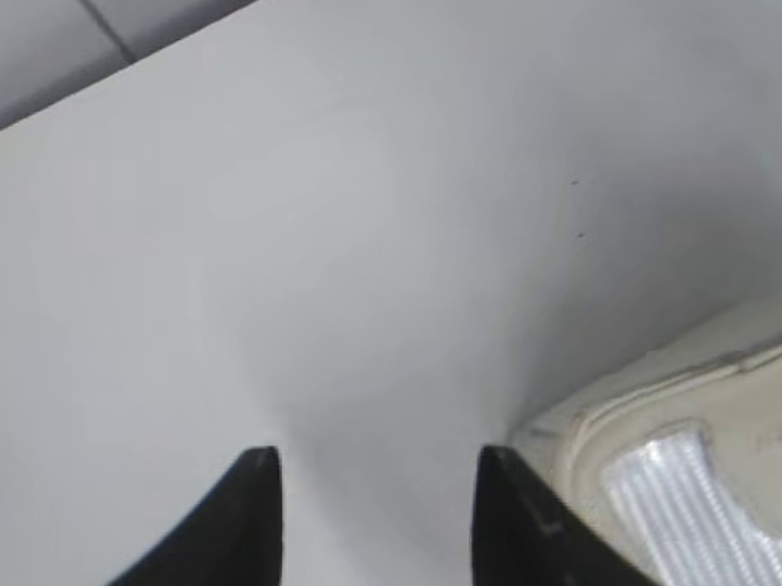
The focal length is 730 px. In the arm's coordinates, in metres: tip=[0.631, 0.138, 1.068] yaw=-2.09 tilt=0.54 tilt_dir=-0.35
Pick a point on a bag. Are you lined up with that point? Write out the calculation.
Bag: at (711, 461)
Going straight down, the gripper lands at: (416, 453)
Offset right in the picture ≈ 0.105 m
Offset up in the picture ≈ 0.005 m
Picture right, in the arm's axes = (cos(yaw), sin(yaw)) = (cos(-2.09), sin(-2.09)) = (-0.496, -0.868)
Picture up, in the arm's axes = (-sin(yaw), cos(yaw)) = (0.868, -0.496)
Move = offset right × picture right + offset up × picture up = 0.105 × (-0.496, -0.868) + 0.005 × (0.868, -0.496) = (-0.048, -0.094) m
Goal = tip + move = (0.631, 0.138) + (-0.048, -0.094) = (0.583, 0.044) m
Length of the move = √((-0.048)² + (-0.094)²) = 0.106 m
Lined up (within 0.02 m)? 0.106 ≥ 0.02, so no
